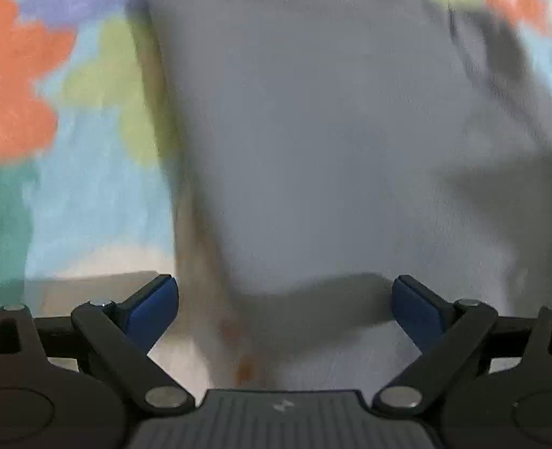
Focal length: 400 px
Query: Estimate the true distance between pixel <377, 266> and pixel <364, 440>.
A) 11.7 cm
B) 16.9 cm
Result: A)
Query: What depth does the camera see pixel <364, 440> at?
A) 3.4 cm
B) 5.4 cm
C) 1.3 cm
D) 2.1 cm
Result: B)
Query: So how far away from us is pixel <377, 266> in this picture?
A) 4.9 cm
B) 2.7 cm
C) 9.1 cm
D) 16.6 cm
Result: D)
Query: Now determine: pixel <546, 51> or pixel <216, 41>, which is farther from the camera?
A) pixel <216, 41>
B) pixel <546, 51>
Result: B)
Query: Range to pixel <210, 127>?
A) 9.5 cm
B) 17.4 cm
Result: B)
